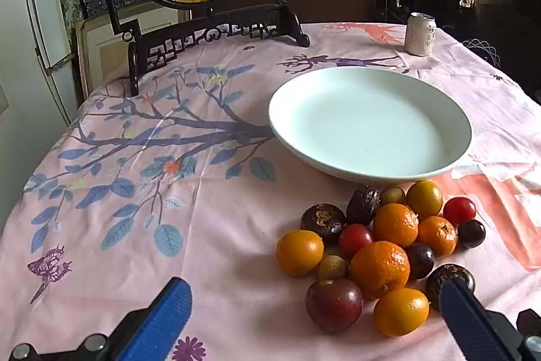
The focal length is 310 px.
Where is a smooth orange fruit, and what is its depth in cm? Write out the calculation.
Position in the image: (378, 267)
Endpoints: (353, 280), (406, 256)
Size in pixels = sqrt((406 - 353)^2 + (280 - 256)^2) = 58 px
Physical size: about 4.3 cm
Distance = focal length * physical size / size in pixels = 310 * 4.3 / 58 = 23.0 cm
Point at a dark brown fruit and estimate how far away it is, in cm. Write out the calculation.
Position in the image: (326, 220)
Endpoints: (306, 210), (341, 231)
Size in pixels = sqrt((341 - 306)^2 + (231 - 210)^2) = 41 px
Physical size: about 3.5 cm
Distance = focal length * physical size / size in pixels = 310 * 3.5 / 41 = 26.5 cm
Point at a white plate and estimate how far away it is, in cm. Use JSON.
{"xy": [362, 124], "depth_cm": 38.6}
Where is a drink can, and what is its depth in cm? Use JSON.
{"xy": [419, 36], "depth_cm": 56.3}
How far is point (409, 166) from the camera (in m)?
0.328
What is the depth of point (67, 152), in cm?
36.0
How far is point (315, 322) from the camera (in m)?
0.199
